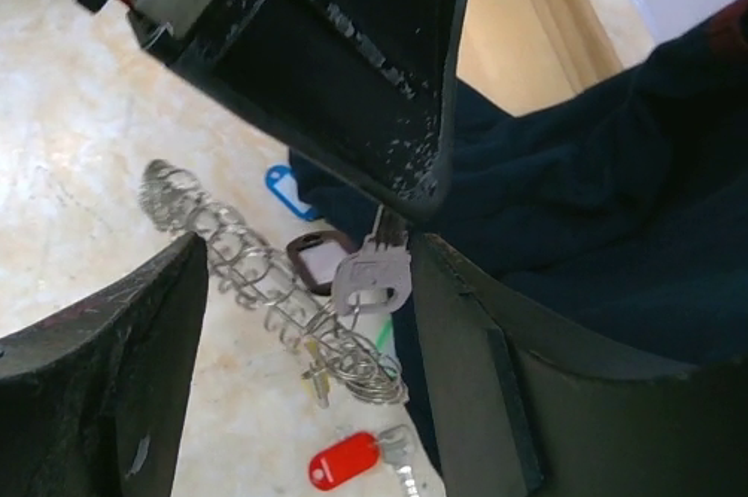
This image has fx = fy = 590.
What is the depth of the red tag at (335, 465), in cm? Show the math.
True size ≈ 4.7 cm
Edge pixels: (310, 479), (377, 443)
Size in the image = √((377 - 310)² + (479 - 443)²) = 76 px
Distance = focal length · true size / size in the image = 590 · 4.7 / 76 = 36.5 cm
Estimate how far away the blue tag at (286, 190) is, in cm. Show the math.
True size ≈ 4.7 cm
Edge pixels: (272, 167), (305, 221)
Size in the image = √((305 - 272)² + (221 - 167)²) = 63 px
Distance = focal length · true size / size in the image = 590 · 4.7 / 63 = 44.0 cm
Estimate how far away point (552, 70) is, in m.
0.529
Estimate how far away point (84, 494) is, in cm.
7.0
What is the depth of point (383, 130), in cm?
12.5
